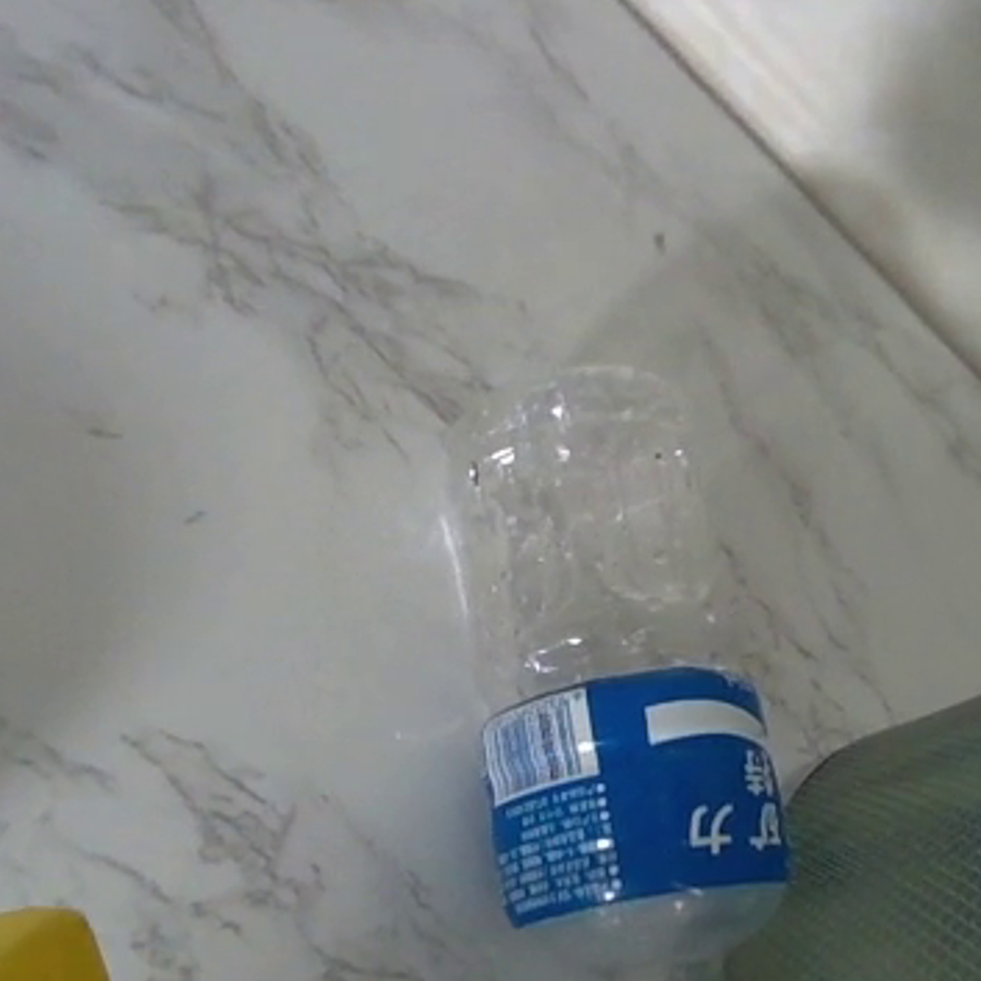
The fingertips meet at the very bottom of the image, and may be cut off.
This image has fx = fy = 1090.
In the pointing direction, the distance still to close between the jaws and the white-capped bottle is 10.6 cm.
